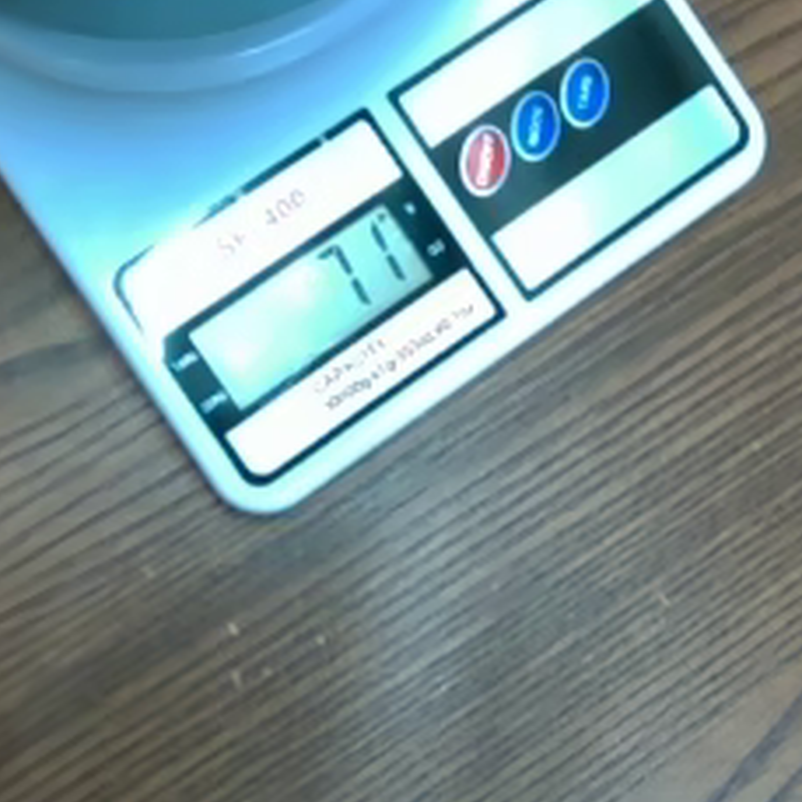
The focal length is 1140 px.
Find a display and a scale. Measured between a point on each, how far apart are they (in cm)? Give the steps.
Display: at (355, 271), depth ≈ 24.8 cm
Scale: at (341, 187), depth ≈ 24.9 cm
Difference across the image ≈ 1.9 cm
Depth difference = 24.9 - 24.8 = 0.1 cm
Total distance = sqrt(difference across the image^2 + depth difference^2) = sqrt(1.9^2 + 0.1^2) = 1.9 cm
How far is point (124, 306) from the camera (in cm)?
24.3
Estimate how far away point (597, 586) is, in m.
0.260
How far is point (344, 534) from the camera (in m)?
0.257
